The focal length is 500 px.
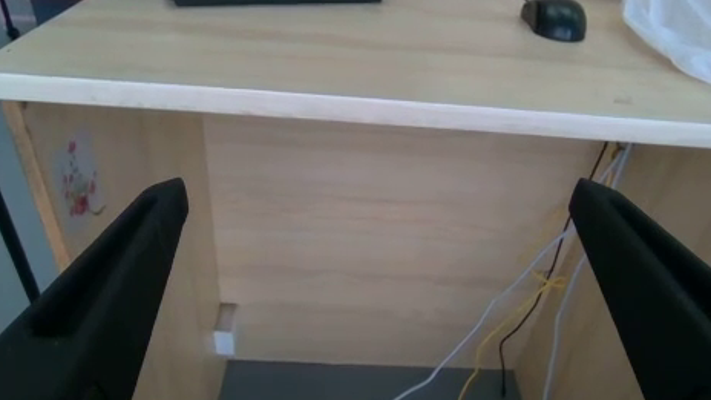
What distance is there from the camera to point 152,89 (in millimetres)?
354

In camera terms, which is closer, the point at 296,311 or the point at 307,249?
the point at 307,249

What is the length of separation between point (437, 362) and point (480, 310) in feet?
0.690

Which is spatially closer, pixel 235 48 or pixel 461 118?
pixel 461 118

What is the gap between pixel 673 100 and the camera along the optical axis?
0.404 meters

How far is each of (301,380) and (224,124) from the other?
66.7 centimetres

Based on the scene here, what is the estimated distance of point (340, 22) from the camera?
1.581ft

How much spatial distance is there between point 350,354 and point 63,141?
3.124 feet

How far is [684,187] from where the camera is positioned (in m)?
0.749

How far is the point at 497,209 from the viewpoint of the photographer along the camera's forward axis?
97.6cm

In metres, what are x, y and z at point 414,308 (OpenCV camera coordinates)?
(0.134, 0.252, 1.149)

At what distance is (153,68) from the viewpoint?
1.226 feet

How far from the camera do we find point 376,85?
381 mm

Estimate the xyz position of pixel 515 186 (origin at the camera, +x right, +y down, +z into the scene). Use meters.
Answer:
(0.299, -0.025, 0.944)

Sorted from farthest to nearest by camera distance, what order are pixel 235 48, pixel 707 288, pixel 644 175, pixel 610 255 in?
pixel 644 175
pixel 235 48
pixel 610 255
pixel 707 288

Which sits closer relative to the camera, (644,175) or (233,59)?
(233,59)

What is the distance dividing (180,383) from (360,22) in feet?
2.188

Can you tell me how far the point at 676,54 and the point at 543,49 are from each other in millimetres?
111

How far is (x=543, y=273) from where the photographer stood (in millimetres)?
1067

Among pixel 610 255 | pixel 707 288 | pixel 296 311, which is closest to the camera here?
pixel 707 288

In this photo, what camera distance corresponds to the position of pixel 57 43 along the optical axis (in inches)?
15.52

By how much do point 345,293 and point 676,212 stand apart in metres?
0.646

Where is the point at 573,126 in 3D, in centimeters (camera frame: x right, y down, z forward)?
(16.2, -5.4, 37.7)
